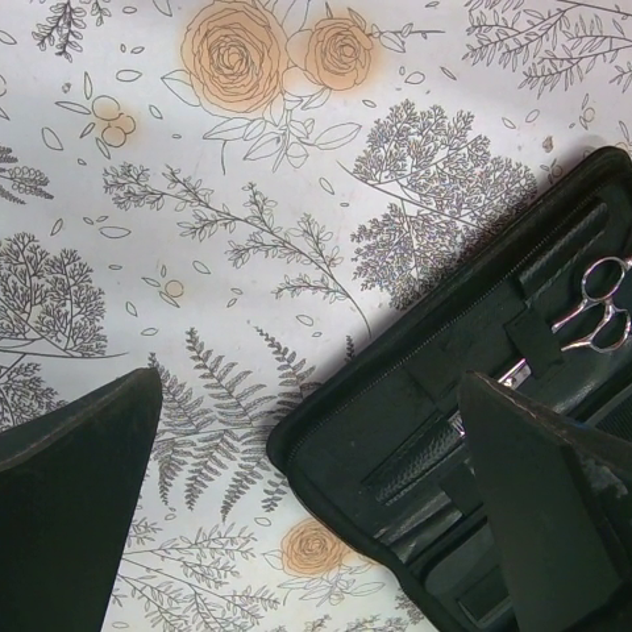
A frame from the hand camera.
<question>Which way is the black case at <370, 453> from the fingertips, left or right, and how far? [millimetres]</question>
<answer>My estimate is 28 mm to the right.</answer>
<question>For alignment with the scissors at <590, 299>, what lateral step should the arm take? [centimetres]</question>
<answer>About 13.5 cm to the right.</answer>
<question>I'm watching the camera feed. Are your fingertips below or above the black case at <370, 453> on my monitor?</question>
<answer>The fingertips appear above the black case at <370, 453> in the shot.</answer>
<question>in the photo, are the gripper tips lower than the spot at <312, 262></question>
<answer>Yep.</answer>
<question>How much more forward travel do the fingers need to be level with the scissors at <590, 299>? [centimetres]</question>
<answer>8.7 cm in the pointing direction.</answer>
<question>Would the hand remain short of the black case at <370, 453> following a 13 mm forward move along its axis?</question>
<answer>Yep</answer>
